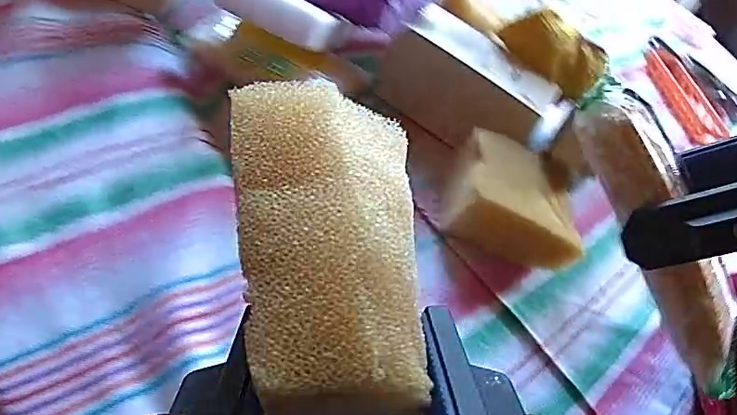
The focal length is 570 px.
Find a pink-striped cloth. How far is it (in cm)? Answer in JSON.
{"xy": [50, 168], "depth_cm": 22.8}
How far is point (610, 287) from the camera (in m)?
0.293
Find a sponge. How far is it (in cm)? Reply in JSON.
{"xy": [335, 341], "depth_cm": 8.6}
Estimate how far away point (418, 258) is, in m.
0.265
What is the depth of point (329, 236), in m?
0.092
